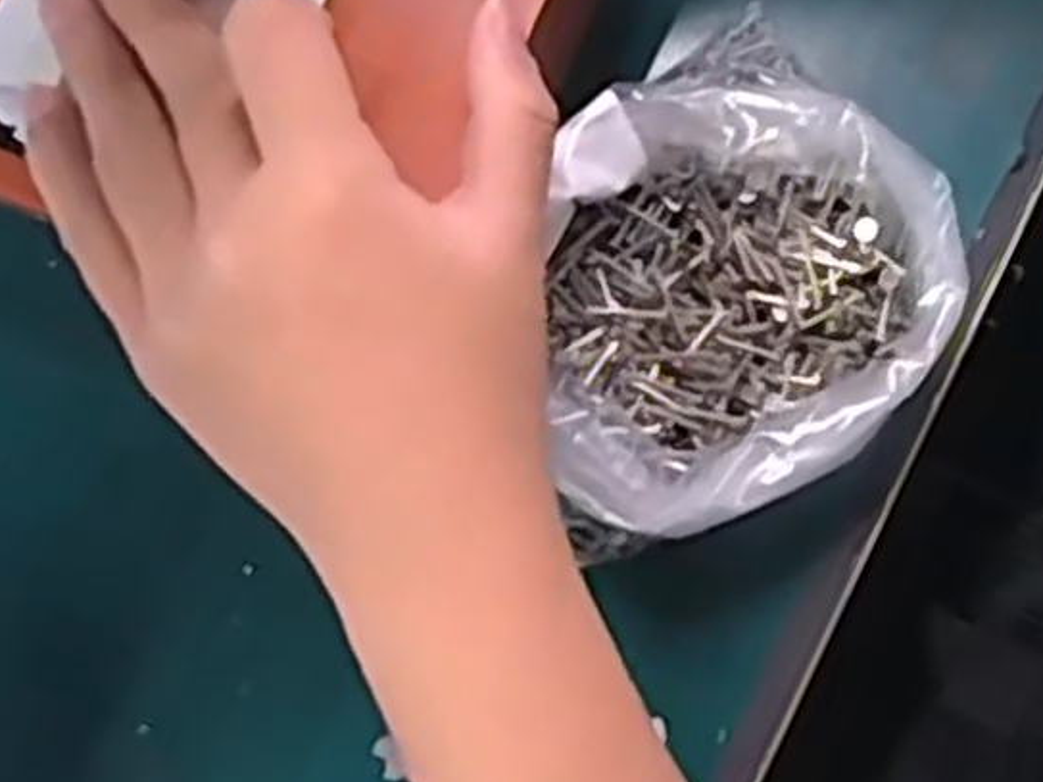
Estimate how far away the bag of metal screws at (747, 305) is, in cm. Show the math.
Edges: (750, 6), (750, 513)
Physical span ≈ 12.4 cm
Apparent span = 513 − 6 = 507 px
Focal length ≈ 1400 px
Distance from the camera = focal length × physical span / apparent span = 1400 × 12.4 / 507 = 34.2 cm
